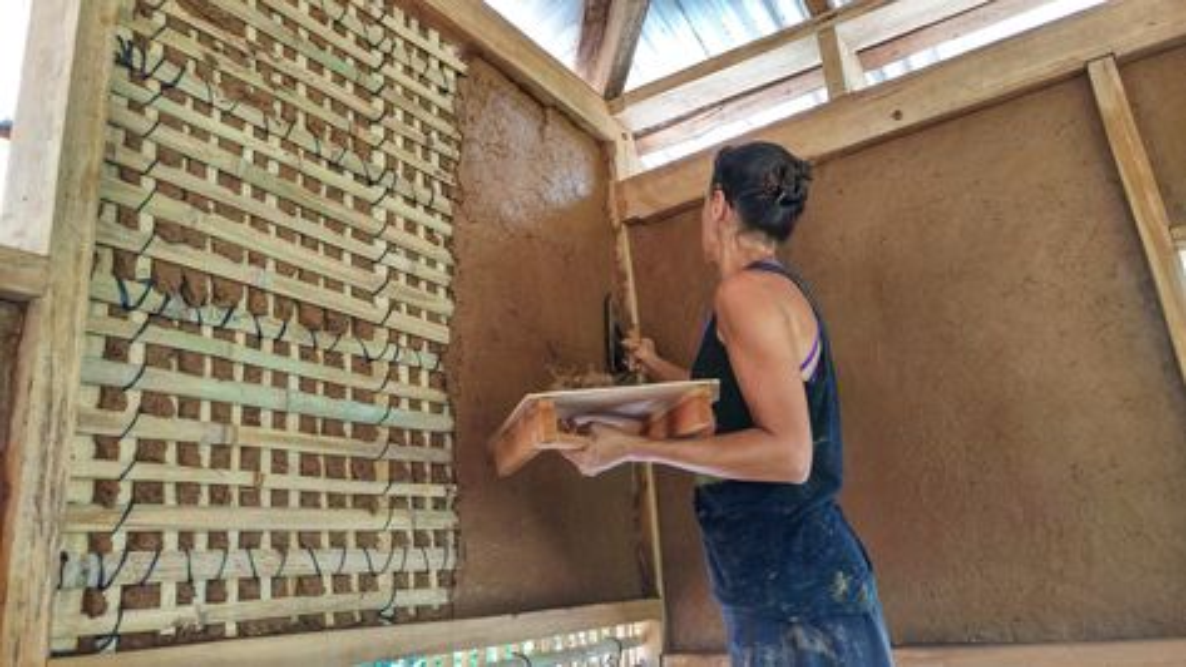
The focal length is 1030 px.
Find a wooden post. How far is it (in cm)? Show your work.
Position in the image: (643, 472)
Edges: (613, 146), (658, 653)
Span in pixels = √((658 − 613)² + (653 − 146)²) = 509 px
Real span ≈ 136.3 cm
Distance from the camera = focal length × real span ÷ span in pixels = 1030 × 136.3 ÷ 509 = 275.8 cm
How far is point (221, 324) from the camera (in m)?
1.820
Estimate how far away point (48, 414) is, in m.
1.550
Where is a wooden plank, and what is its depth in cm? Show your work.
Position in the image: (590, 402)
Edges: (490, 440), (718, 389)
Span in pixels = √((718 − 490)² + (440 − 389)²) = 234 px
Real span ≈ 43.0 cm
Distance from the camera = focal length × real span ÷ span in pixels = 1030 × 43.0 ÷ 234 = 189.3 cm
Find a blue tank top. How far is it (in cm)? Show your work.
Position in the image: (781, 517)
Edges: (753, 264), (796, 618)
Span in pixels = √((796 − 753)² + (618 − 264)²) = 357 px
Real span ≈ 65.7 cm
Distance from the camera = focal length × real span ÷ span in pixels = 1030 × 65.7 ÷ 357 = 189.6 cm
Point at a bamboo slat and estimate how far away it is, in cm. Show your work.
Position in the image: (241, 562)
Edges: (61, 567), (452, 557)
Span in pixels = √((452 − 61)² + (567 − 557)²) = 391 px
Real span ≈ 63.8 cm
Distance from the camera = focal length × real span ÷ span in pixels = 1030 × 63.8 ÷ 391 = 168.1 cm
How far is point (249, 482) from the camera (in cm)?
179.7
